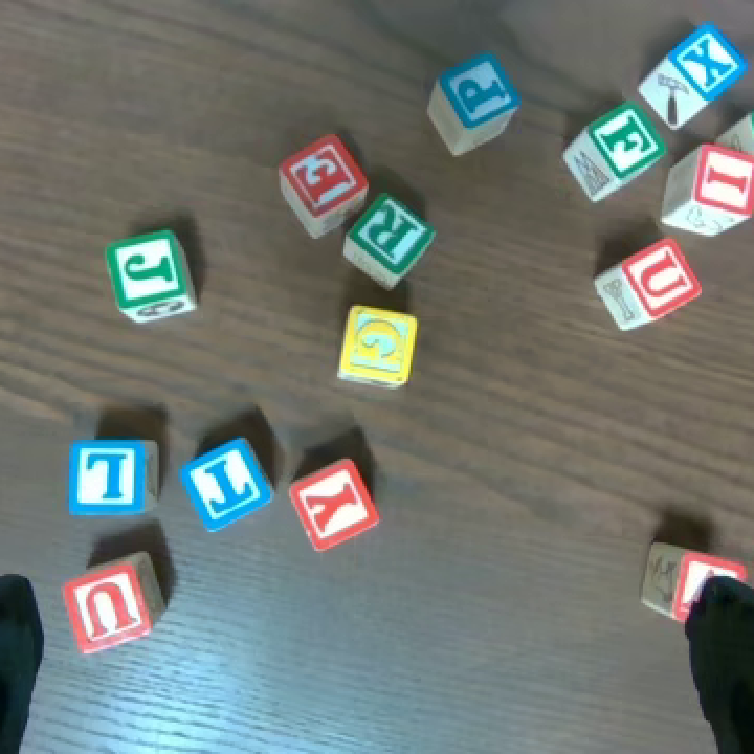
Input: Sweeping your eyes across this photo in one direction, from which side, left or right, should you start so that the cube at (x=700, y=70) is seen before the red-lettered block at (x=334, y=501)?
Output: Right
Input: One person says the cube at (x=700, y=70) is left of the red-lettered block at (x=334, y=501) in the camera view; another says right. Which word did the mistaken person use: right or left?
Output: Left
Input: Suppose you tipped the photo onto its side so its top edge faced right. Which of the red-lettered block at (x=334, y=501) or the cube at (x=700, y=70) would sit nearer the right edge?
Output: The cube
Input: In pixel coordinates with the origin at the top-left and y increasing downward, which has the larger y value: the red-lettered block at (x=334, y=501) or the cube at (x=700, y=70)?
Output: The red-lettered block
